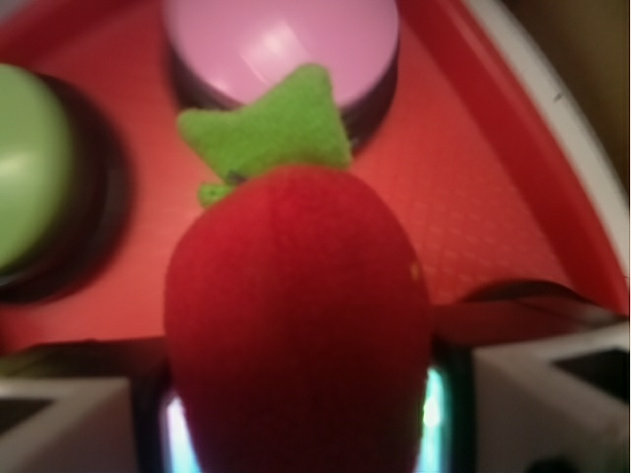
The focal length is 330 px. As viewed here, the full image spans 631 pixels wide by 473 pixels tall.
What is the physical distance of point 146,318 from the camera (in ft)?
0.40

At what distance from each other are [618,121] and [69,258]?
25.6 cm

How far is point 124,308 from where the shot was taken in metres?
0.12

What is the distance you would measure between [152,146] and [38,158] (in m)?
0.04

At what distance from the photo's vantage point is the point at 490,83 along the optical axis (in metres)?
0.13

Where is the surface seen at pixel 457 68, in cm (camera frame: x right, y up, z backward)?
(6.9, 7.5, -13.7)

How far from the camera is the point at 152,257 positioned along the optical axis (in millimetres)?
124

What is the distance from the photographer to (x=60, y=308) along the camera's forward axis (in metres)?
0.12

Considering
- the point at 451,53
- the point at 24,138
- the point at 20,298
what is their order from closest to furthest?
the point at 24,138
the point at 20,298
the point at 451,53

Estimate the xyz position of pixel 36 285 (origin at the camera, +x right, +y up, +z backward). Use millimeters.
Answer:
(-94, -16, -110)

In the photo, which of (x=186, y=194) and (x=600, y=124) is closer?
(x=186, y=194)

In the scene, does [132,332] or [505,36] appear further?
[505,36]

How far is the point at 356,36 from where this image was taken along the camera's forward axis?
103mm

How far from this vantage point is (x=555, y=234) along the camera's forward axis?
136 millimetres

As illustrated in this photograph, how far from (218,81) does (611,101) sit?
0.625ft

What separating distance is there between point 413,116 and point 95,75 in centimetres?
13.5

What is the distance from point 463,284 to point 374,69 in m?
0.09

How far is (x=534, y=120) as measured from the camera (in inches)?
4.97

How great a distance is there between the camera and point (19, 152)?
0.09 m

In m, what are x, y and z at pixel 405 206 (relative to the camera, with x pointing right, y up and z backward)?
(0.044, 0.014, -0.134)

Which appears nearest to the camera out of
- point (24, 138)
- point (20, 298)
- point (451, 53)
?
point (24, 138)

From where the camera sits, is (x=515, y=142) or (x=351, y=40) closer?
(x=351, y=40)
